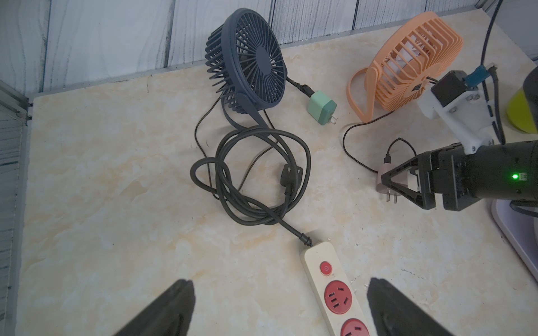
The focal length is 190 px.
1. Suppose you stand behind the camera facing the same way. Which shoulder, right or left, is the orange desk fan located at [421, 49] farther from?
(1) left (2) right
(1) left
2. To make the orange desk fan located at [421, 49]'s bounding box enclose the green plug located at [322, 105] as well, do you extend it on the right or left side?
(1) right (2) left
(2) left
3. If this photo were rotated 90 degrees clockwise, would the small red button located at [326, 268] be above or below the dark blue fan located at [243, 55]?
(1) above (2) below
(2) below
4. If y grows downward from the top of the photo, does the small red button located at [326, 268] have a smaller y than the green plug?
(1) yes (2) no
(2) no
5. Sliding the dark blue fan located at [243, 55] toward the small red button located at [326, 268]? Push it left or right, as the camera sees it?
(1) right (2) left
(1) right
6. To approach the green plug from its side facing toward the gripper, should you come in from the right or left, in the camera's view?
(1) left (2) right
(1) left
